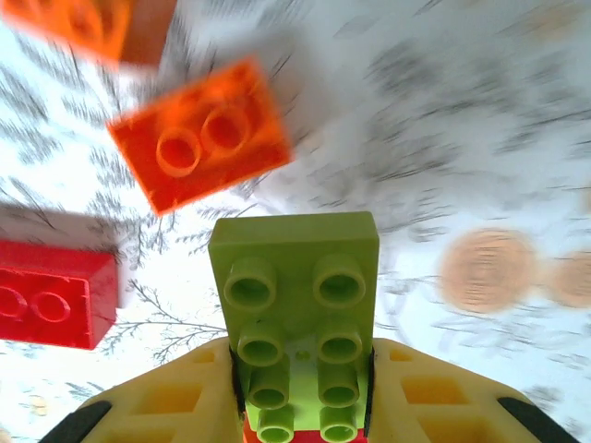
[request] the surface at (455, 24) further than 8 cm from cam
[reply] Yes
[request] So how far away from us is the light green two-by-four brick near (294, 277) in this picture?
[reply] 7.2 cm
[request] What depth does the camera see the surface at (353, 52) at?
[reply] 11.9 cm
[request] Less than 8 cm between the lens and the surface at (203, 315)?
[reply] No
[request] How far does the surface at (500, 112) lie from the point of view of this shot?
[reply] 12.4 cm
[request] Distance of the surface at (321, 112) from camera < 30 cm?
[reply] Yes
